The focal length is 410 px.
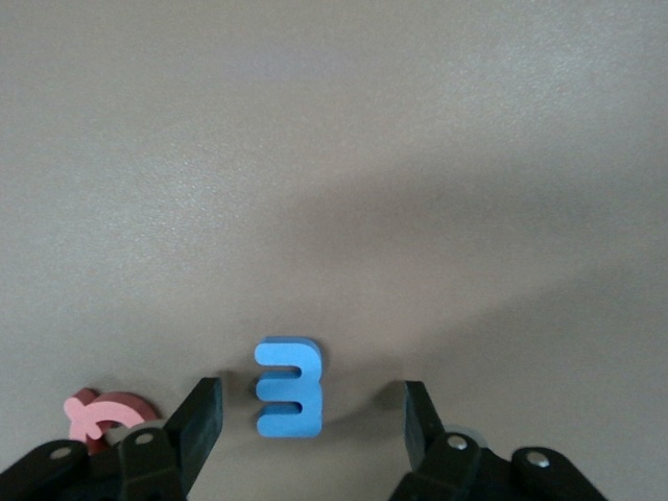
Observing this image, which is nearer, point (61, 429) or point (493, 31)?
point (493, 31)

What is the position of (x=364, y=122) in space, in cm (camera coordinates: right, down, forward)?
(1.0, -4.7, 14.3)

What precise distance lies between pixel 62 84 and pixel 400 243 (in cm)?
13.4

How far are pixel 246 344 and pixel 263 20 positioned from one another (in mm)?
117

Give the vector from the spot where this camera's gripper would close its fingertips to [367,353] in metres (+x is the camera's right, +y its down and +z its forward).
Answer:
(0.022, -0.025, -0.011)

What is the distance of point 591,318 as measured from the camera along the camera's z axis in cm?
15.1

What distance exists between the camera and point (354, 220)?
0.484ft

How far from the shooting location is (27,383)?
157 millimetres

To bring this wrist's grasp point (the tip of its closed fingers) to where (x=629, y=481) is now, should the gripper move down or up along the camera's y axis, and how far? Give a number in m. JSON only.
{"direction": "down", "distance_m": 0.027}

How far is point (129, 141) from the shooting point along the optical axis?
0.477ft

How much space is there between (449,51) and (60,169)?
0.146m

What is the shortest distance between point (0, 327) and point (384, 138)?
0.533ft

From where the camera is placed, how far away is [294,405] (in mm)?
153

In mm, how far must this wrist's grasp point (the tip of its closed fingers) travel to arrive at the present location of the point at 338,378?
21

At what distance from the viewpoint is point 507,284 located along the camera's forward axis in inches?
5.89

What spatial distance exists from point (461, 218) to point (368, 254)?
0.036m

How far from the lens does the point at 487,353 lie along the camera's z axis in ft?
0.501

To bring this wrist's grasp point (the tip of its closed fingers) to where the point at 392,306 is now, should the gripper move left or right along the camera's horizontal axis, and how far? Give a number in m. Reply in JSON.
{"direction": "right", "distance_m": 0.031}

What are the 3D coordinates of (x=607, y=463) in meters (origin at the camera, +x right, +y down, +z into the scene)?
(0.106, 0.082, 0.158)

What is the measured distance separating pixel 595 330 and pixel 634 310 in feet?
0.052

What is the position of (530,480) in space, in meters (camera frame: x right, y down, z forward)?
(0.046, 0.053, 0.095)

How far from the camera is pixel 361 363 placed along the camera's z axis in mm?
154

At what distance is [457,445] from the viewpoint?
10.9 centimetres
